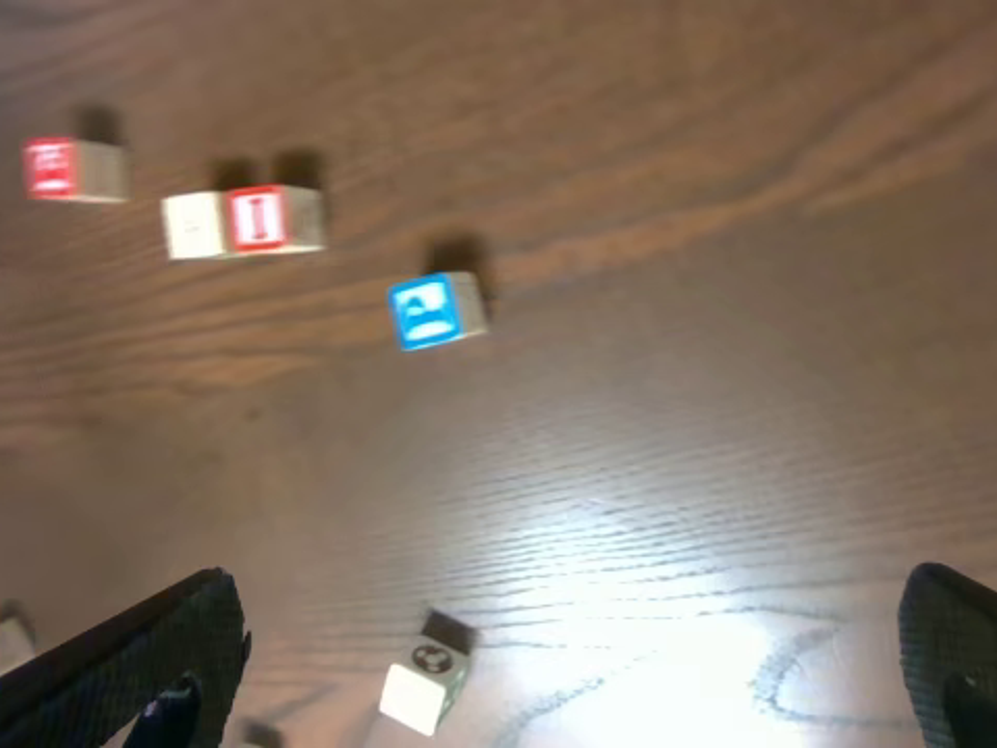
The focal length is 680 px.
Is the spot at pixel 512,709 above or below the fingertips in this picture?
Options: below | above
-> below
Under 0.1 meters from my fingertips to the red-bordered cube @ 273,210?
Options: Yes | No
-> No
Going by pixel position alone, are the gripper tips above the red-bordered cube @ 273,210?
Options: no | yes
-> no
